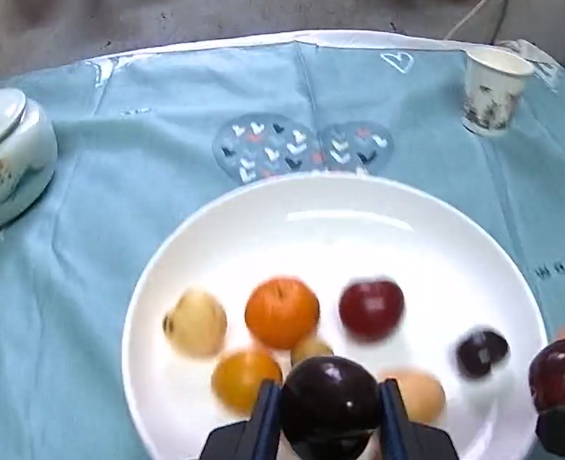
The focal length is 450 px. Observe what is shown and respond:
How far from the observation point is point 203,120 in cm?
42.0

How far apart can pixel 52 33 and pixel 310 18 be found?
2.017ft

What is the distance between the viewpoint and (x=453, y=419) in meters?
0.226

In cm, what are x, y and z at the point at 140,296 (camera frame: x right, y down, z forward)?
(-8.7, 3.8, 25.8)

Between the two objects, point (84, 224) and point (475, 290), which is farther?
point (84, 224)

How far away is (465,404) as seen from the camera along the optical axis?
9.16 inches

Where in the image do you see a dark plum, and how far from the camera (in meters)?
(330,411), 0.101 meters

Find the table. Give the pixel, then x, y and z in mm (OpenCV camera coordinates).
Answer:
(37, 289), at (-183, 39, 291)

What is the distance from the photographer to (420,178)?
37.8 centimetres

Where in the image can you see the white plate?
(254,213)

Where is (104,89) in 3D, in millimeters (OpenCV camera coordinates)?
(-209, -167, 472)

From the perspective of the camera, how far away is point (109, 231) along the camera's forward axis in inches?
13.01

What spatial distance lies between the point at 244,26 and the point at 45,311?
0.882m

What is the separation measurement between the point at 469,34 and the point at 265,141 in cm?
87.6

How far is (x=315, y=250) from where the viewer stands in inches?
12.34

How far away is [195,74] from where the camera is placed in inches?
19.01

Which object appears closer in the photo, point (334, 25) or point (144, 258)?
point (144, 258)

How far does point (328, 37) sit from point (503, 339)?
0.451 metres

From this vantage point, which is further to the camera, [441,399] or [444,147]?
[444,147]

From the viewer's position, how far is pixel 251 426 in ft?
0.303
